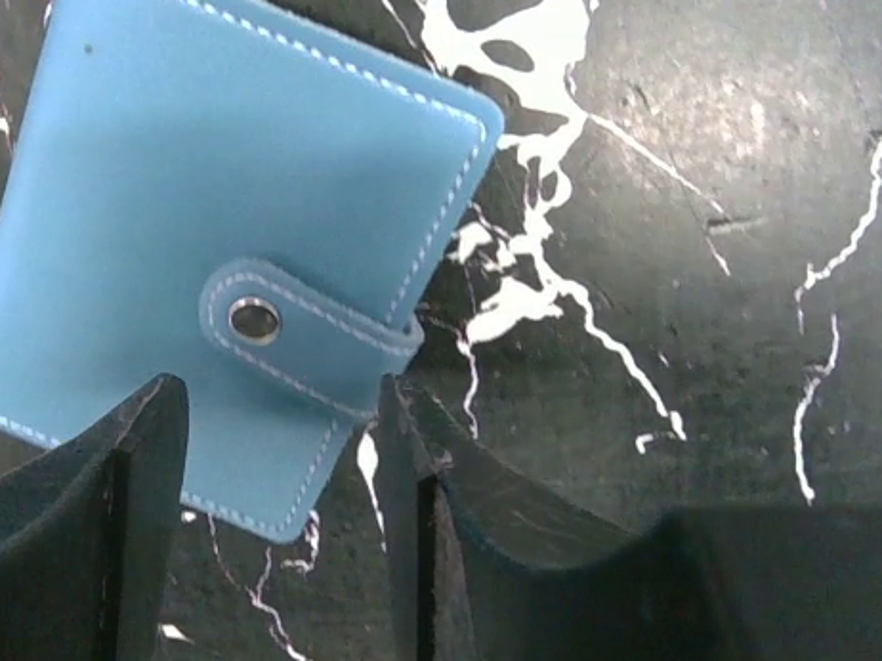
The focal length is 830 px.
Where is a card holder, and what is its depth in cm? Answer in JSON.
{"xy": [249, 167], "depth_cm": 14.1}
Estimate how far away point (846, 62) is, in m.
0.14
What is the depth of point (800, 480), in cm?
17.4
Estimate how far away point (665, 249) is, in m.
0.15
